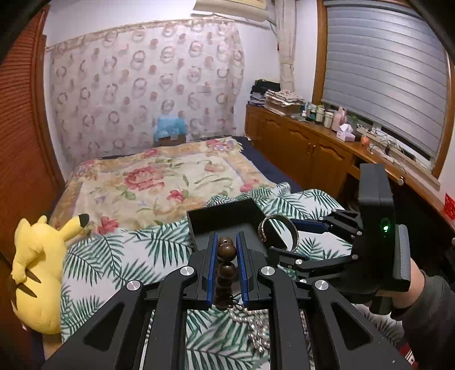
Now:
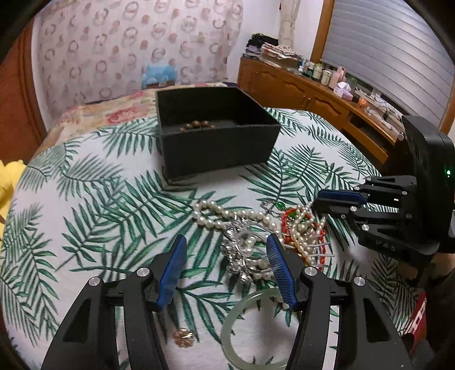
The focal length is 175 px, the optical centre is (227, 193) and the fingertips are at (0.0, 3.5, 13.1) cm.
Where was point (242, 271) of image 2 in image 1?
[260, 346]
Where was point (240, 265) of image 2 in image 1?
[258, 343]
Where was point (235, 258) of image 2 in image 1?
[256, 339]
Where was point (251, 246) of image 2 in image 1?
[265, 331]
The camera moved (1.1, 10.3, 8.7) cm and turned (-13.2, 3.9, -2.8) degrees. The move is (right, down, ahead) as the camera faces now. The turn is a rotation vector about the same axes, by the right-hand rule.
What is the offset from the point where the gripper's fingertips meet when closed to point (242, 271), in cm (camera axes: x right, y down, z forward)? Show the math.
In image 1: (260, 346)
Lens distortion: too large to triangulate
Depth by eye ≈ 11.5 cm
Right of the camera ≈ 1.1 cm
Down from the camera ≈ 5.5 cm
From the fingertips = (right, down, depth) - fingertips = (1.1, 5.5, 11.5) - (0.0, 3.5, 13.1) = (1.1, 2.0, -1.6) cm
Would closing now pinch that exact spot? maybe
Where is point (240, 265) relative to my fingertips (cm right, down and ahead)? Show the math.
In image 1: (258, 343)
Lens distortion: too large to triangulate
Depth by eye ≈ 11.7 cm
Right of the camera ≈ 0.9 cm
Down from the camera ≈ 5.1 cm
From the fingertips = (right, down, depth) - fingertips = (0.9, 5.1, 11.7) - (0.0, 3.5, 13.1) = (0.9, 1.6, -1.4) cm
Would closing now pinch that exact spot? maybe
